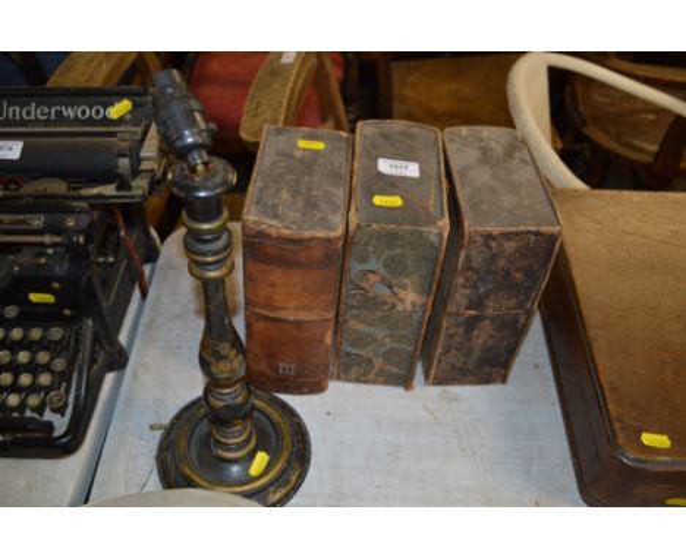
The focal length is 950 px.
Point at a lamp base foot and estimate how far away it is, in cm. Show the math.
Location: (236, 474)
Opposite edges: (157, 453), (310, 453)
Span in pixels = 310 - 157 = 153 px
True span ≈ 15.3 cm
Distance = focal length * true span / span in pixels = 950 * 15.3 / 153 = 95.0 cm
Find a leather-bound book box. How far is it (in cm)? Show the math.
Location: (392, 249)
Opposite edges: (377, 381), (406, 123)
Span in pixels = sqrt((406 - 377)^2 + (381 - 123)^2) = 260 px
True span ≈ 25.1 cm
Distance = focal length * true span / span in pixels = 950 * 25.1 / 260 = 91.7 cm
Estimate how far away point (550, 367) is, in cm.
105.2
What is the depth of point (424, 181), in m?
0.914
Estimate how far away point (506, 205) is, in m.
0.895
